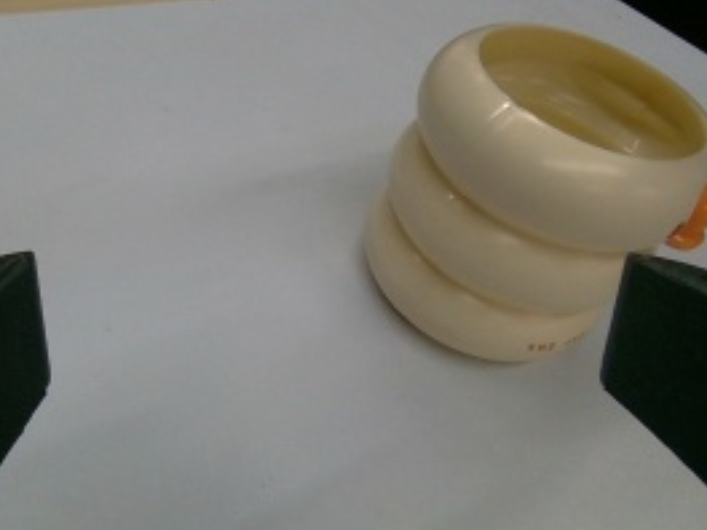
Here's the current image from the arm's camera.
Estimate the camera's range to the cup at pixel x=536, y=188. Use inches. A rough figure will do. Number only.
7
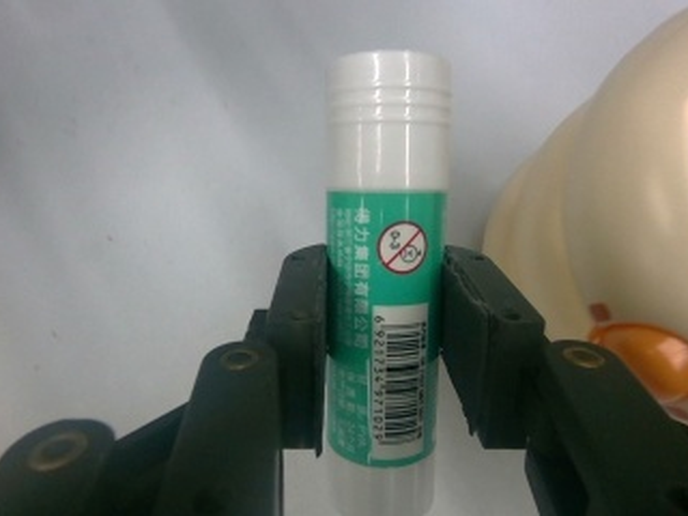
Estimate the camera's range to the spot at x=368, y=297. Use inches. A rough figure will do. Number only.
4
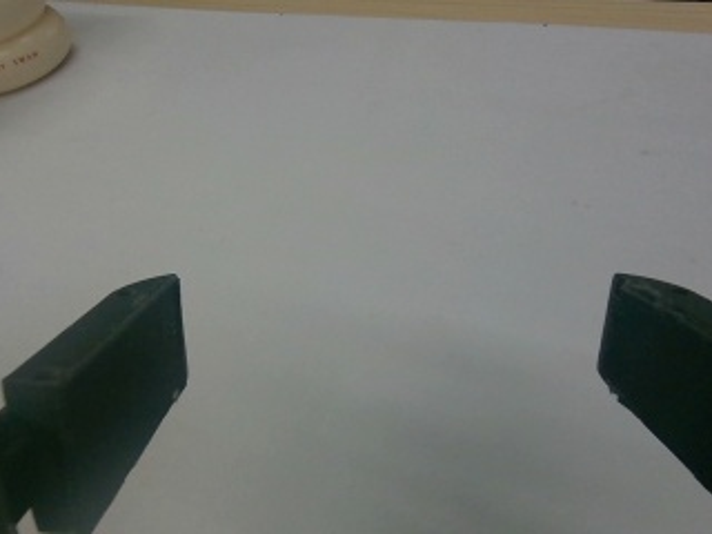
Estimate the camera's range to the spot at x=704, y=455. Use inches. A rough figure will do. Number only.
3
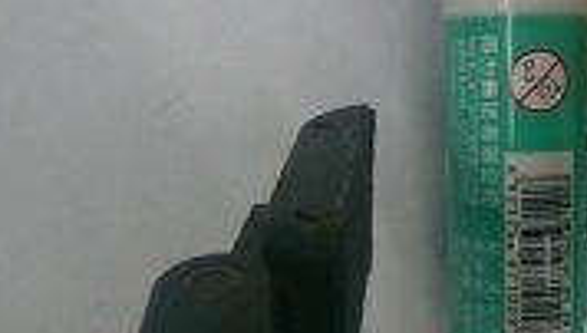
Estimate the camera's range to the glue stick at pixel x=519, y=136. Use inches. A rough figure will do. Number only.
4
